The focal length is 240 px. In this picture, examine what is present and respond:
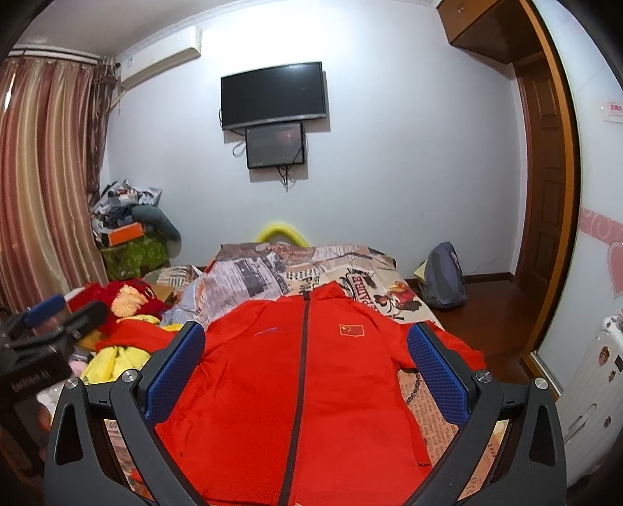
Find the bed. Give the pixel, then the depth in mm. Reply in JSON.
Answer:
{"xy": [373, 288], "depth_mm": 765}

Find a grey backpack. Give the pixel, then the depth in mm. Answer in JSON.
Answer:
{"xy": [444, 276], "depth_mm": 1429}

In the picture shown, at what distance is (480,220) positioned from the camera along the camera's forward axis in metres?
1.530

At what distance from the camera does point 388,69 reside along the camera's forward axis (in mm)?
1219

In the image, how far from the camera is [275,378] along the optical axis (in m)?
0.420

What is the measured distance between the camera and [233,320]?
651 millimetres

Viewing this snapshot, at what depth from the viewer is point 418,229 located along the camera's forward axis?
63.58 inches

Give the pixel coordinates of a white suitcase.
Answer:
[587,393]

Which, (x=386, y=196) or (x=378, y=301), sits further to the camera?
(x=386, y=196)

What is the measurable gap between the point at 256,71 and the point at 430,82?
124.6 cm

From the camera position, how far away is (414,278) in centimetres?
174.3

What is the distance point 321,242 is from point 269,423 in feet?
4.824

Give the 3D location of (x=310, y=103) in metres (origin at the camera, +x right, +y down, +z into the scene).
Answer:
(0.044, -0.996, 1.317)

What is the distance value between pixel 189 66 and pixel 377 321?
6.980ft

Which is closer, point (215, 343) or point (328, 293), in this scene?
point (215, 343)

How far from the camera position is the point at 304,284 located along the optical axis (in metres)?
0.813

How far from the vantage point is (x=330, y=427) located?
0.945 ft

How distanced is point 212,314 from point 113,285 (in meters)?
0.424

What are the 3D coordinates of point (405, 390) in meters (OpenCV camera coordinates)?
(0.194, 0.254, 0.378)

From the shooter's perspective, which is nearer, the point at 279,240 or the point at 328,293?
the point at 328,293
